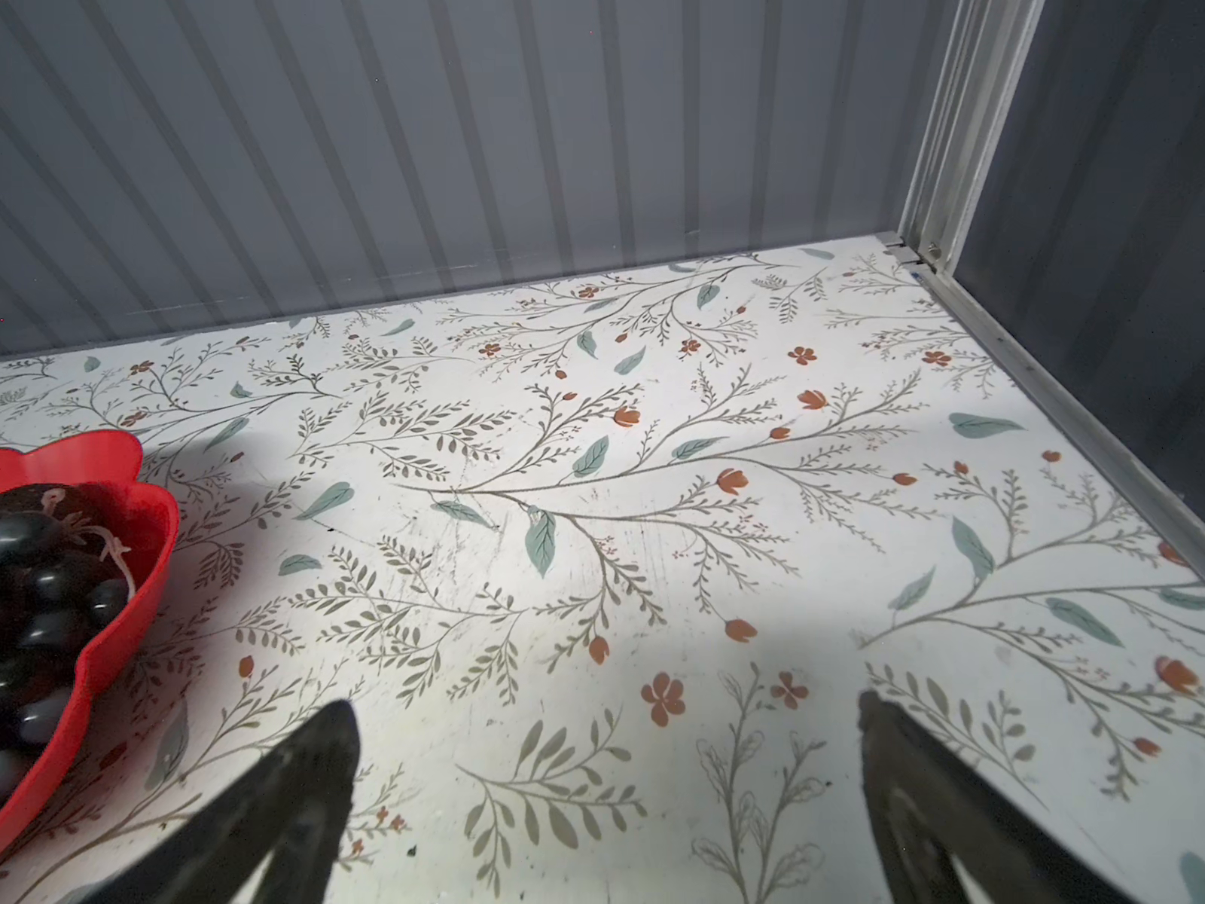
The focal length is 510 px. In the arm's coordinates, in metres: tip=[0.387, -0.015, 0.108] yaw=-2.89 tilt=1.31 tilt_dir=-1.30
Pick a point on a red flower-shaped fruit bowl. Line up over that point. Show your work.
Red flower-shaped fruit bowl: pixel (93, 459)
Going straight down, the gripper lands at: (640, 858)
Gap right in the image ~ -0.274 m
Gap up in the image ~ 0.157 m
Image right, in the arm's axes = (cos(yaw), sin(yaw)) = (cos(-2.89), sin(-2.89)) = (-0.969, -0.249)
Image up, in the arm's axes = (-sin(yaw), cos(yaw)) = (0.249, -0.969)
Move = gap right * image right + gap up * image up = -0.274 * (-0.969, -0.249) + 0.157 * (0.249, -0.969) = (0.305, -0.084) m
Target = tip + move = (0.387, -0.015) + (0.305, -0.084) = (0.692, -0.099) m
Distance to move = sqrt(0.305**2 + (-0.084)**2) = 0.316 m
Lined up to begin with (within 0.02 m)? 0.316 >= 0.02, so no
